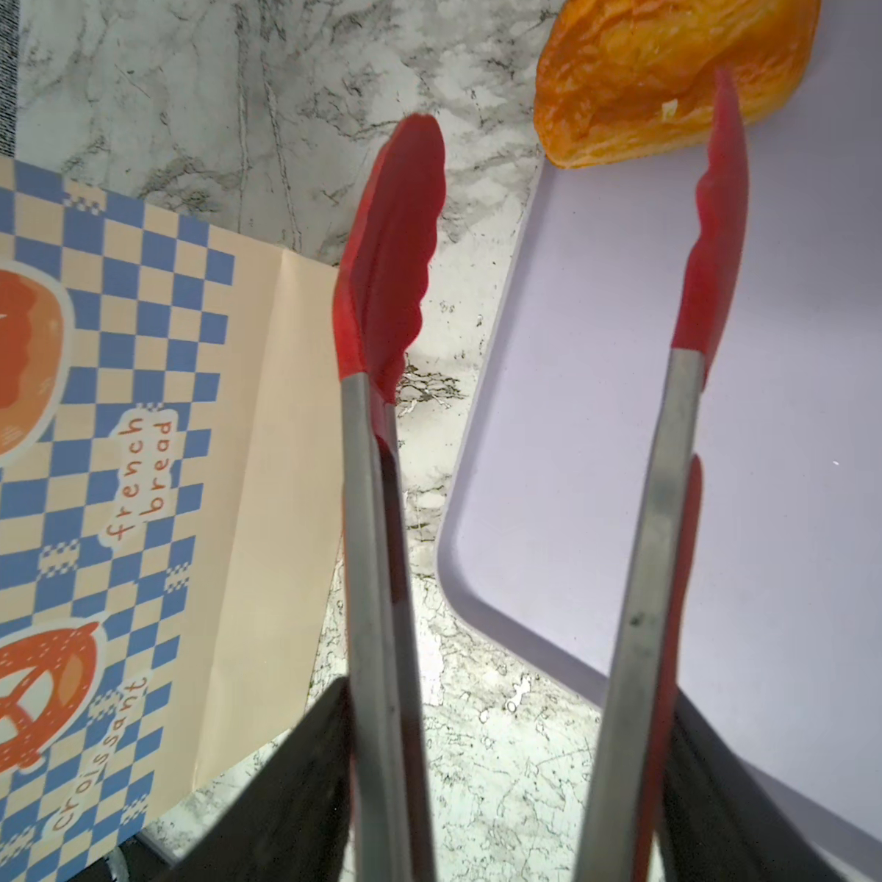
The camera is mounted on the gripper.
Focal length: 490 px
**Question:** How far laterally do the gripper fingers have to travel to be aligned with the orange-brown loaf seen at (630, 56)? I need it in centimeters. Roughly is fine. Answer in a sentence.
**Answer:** The side-to-side move that centers the gripper on the orange-brown loaf seen at (630, 56) is 5cm to the right.

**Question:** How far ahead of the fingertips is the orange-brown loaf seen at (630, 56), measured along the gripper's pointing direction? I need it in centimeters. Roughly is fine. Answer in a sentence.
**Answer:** The along-axis distance from the fingertips to the orange-brown loaf seen at (630, 56) works out to 17cm.

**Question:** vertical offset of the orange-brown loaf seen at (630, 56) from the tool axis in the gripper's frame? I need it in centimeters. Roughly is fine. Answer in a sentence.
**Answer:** The gripper-frame vertical offset from the gripper line to the orange-brown loaf seen at (630, 56) comes out to 12cm up.

